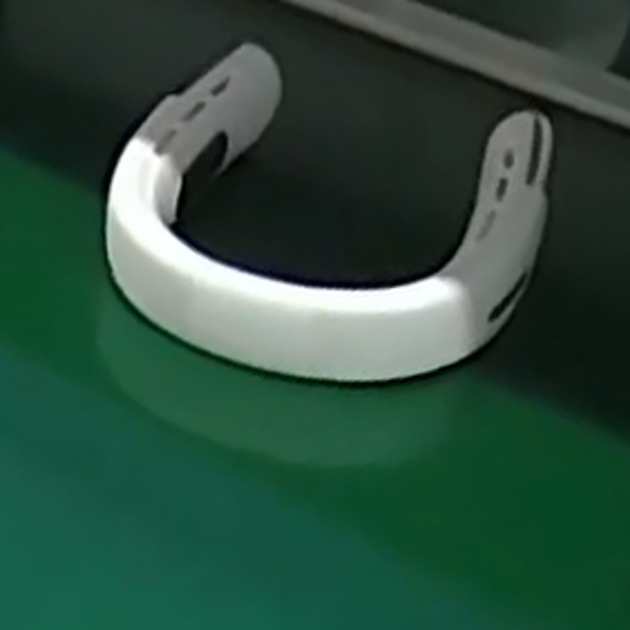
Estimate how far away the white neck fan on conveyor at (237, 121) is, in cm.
71.5
